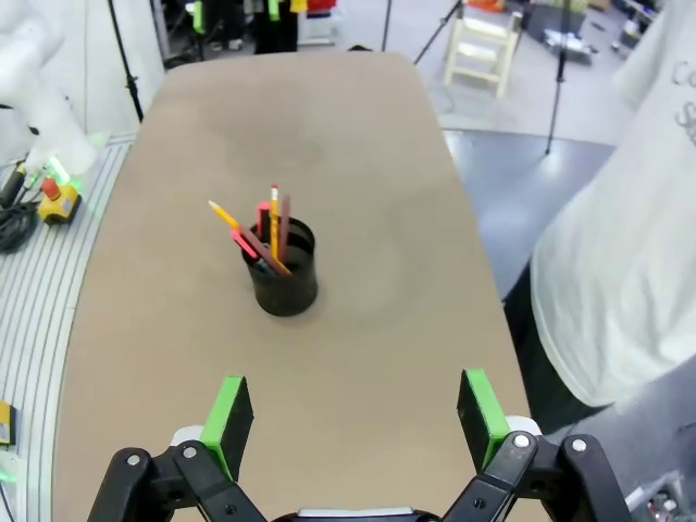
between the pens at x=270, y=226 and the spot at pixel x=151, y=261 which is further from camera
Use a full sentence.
Of the pens at x=270, y=226 and the spot at pixel x=151, y=261, the more distant from the viewpoint is the spot at pixel x=151, y=261.

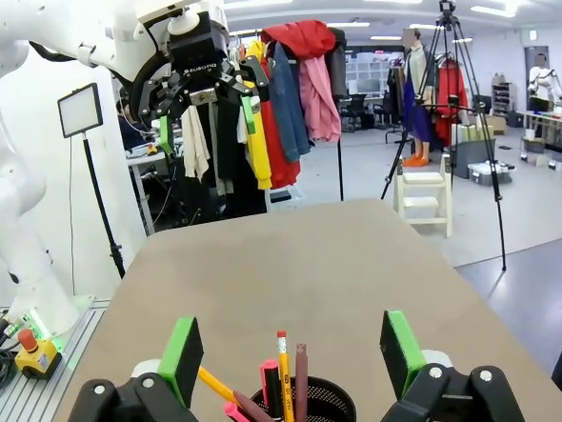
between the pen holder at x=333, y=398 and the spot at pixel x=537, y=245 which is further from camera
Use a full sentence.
Of the pen holder at x=333, y=398 and the spot at pixel x=537, y=245, the more distant from the viewpoint is the spot at pixel x=537, y=245.

